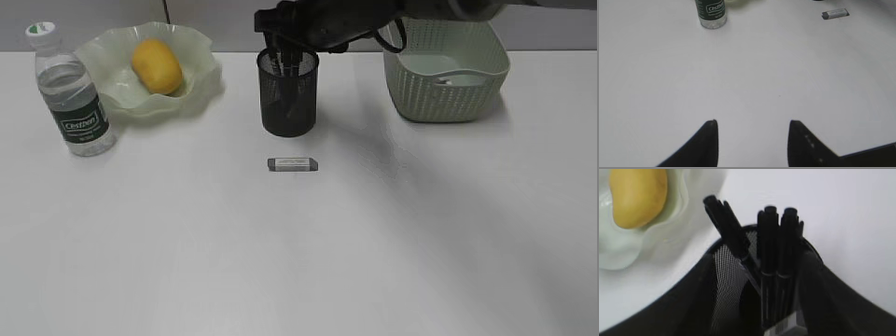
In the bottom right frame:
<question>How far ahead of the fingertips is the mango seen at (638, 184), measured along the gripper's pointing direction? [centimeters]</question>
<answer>17.5</answer>
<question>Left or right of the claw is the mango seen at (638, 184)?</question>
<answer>left</answer>
